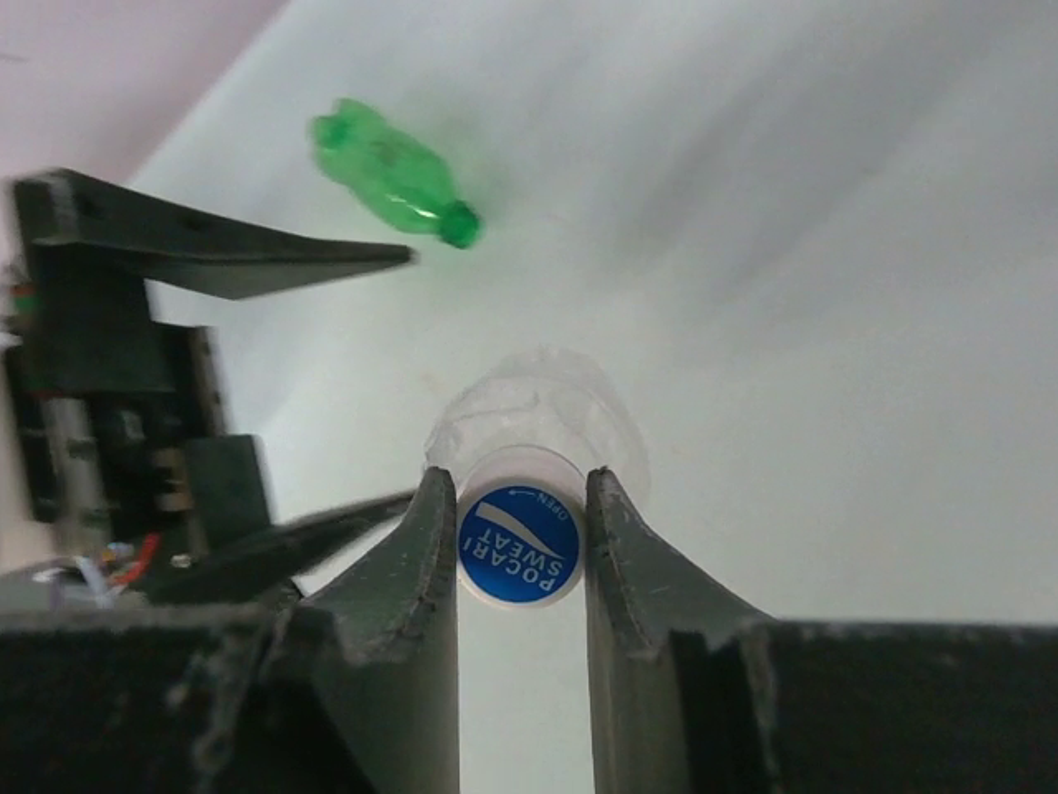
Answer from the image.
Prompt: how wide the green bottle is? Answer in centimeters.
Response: 5.6 cm

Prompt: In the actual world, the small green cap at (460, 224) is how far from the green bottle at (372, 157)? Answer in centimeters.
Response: 8.0 cm

